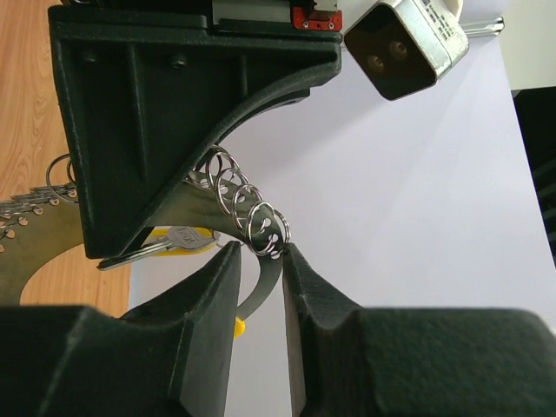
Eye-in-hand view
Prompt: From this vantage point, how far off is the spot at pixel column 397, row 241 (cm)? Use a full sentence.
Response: The camera is separated from the spot at pixel column 397, row 241 by 75.4cm.

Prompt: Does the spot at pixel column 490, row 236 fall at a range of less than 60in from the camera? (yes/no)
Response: Yes.

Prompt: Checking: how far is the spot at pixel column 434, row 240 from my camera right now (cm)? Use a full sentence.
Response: The spot at pixel column 434, row 240 lies at roughly 74.6cm from the camera.

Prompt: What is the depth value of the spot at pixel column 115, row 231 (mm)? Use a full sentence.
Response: Measured from the camera, the spot at pixel column 115, row 231 is 130mm away.

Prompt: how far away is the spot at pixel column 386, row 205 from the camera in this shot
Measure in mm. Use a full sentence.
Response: The distance from the camera to the spot at pixel column 386, row 205 is 778mm.

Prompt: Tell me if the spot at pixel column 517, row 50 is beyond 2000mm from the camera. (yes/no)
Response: No.

